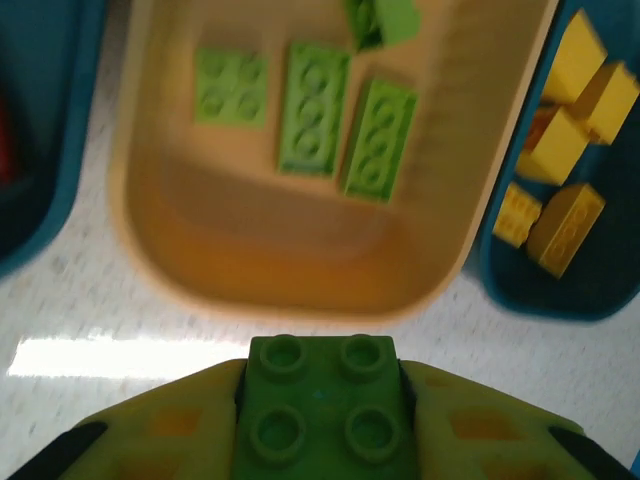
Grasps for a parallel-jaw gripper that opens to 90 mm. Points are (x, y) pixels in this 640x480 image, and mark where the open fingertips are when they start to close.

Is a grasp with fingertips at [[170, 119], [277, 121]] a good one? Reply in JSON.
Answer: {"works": false, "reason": "blocked"}

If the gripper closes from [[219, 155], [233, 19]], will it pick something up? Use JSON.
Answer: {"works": true}

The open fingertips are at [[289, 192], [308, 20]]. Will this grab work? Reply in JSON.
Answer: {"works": true}

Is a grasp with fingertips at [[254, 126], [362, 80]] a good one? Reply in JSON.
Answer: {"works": false, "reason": "blocked"}

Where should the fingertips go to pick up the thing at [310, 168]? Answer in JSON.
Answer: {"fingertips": [[304, 186], [308, 32]]}

